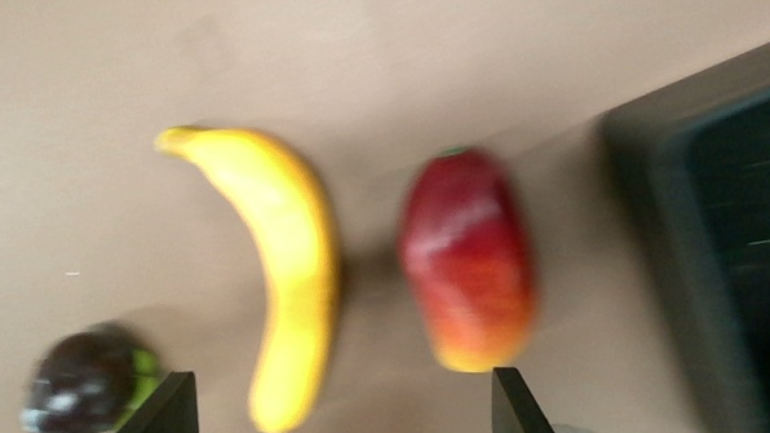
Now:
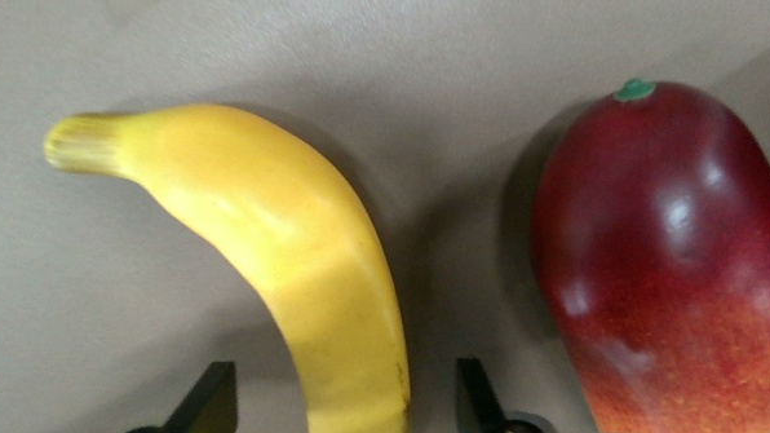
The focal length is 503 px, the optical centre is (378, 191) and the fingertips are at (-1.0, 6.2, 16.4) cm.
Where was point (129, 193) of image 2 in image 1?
[193, 171]
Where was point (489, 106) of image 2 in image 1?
[395, 148]
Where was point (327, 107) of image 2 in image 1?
[310, 136]
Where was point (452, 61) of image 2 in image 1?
[379, 120]
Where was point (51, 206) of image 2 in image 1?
[151, 173]
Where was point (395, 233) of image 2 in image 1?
[342, 212]
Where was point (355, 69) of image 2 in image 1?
[327, 117]
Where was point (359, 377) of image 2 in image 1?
[303, 279]
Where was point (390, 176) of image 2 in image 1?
[341, 179]
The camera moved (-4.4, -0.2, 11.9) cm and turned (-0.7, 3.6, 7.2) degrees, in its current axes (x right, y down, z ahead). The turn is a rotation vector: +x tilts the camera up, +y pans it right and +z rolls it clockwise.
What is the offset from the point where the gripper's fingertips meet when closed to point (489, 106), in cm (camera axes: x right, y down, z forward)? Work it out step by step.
Same point in image 1: (395, 148)
Lens distortion: small
Corrected for the turn = (395, 148) rotated by (0.7, -3.6, -7.2) degrees = (358, 142)
Disparity in x = 358 - 489 = -131 px
Pixels from centre = 358 - 378 = -20 px
Depth = (focal length * move right - pixels from centre * move ahead) / disparity = (503 * (-4.4) - (-20) * 11.9) / (-131) = (-2213.2 - (-238)) / (-131) = -1975.2 / (-131) = 15.1 cm
Right of the camera = (x - centre x) * depth / focal length = (489 - 378) * 15.1 / 503 = 3.3 cm
Down from the camera = (y - centre y) * depth / focal length = (106 - 191) * 15.1 / 503 = -2.6 cm
Offset = (right, down, depth) - fingertips = (3.3, -2.6, 15.1) - (-1.0, 6.2, 16.4) = (4.3, -8.8, -1.3) cm
Between the fingers? no
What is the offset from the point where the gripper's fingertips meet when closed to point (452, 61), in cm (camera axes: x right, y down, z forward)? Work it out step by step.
Same point in image 1: (379, 120)
Lens distortion: small
Corrected for the turn = (379, 120) rotated by (0.7, -3.6, -7.2) degrees = (338, 116)
Disparity in x = 338 - 452 = -114 px
Pixels from centre = 338 - 378 = -40 px
Depth = (focal length * move right - pixels from centre * move ahead) / disparity = (503 * (-4.4) - (-40) * 11.9) / (-114) = (-2213.2 - (-476)) / (-114) = -1737.2 / (-114) = 15.2 cm
Right of the camera = (x - centre x) * depth / focal length = (452 - 378) * 15.2 / 503 = 2.2 cm
Down from the camera = (y - centre y) * depth / focal length = (61 - 191) * 15.2 / 503 = -3.9 cm
Offset = (right, down, depth) - fingertips = (2.2, -3.9, 15.2) - (-1.0, 6.2, 16.4) = (3.2, -10.1, -1.2) cm
Between the fingers? no
